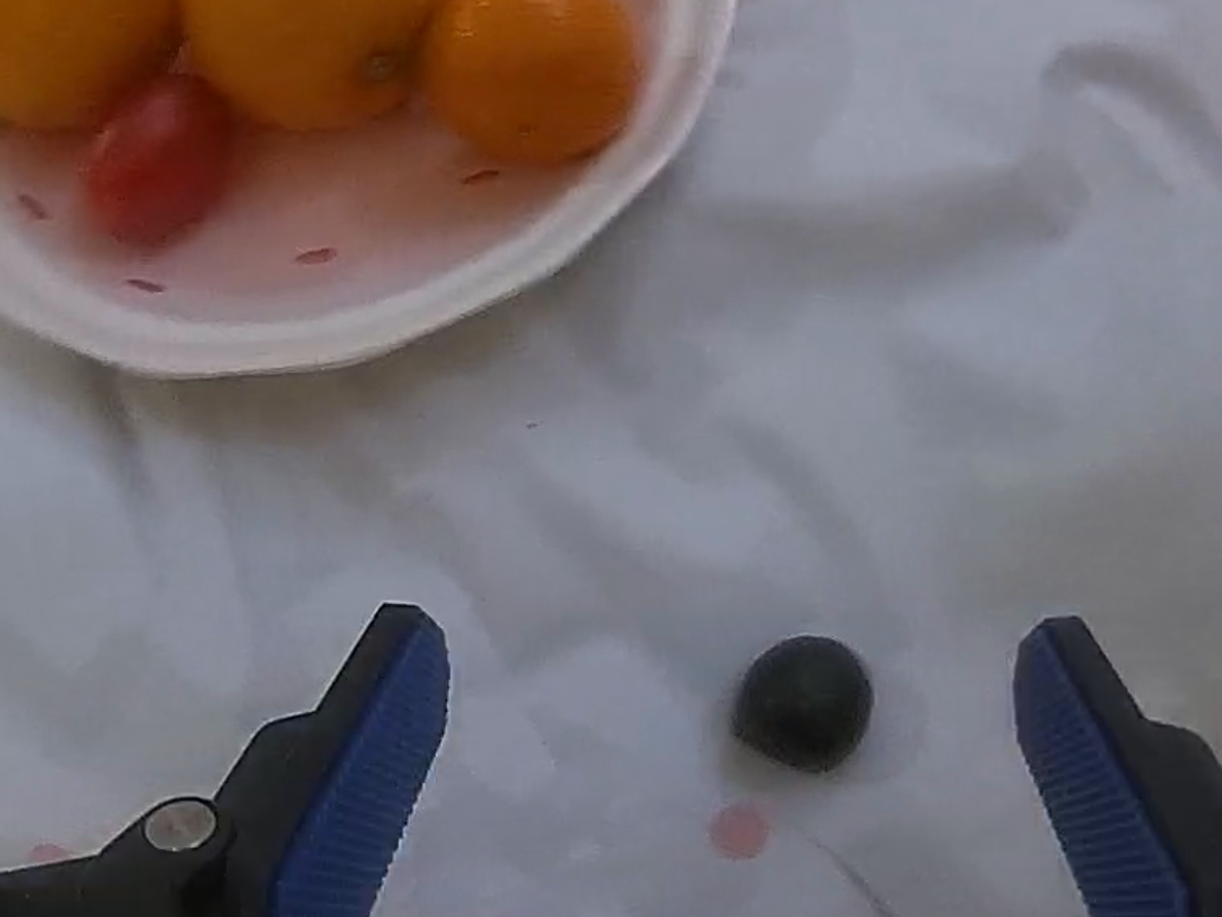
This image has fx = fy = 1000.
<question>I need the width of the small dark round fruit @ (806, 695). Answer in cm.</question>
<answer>2.3 cm.</answer>
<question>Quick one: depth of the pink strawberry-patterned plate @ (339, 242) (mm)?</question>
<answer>197 mm.</answer>
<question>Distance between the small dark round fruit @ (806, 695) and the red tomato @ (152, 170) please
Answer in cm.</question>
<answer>16.2 cm.</answer>
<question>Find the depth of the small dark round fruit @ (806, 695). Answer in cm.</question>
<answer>16.4 cm.</answer>
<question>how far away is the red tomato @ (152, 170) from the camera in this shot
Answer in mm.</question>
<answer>175 mm.</answer>
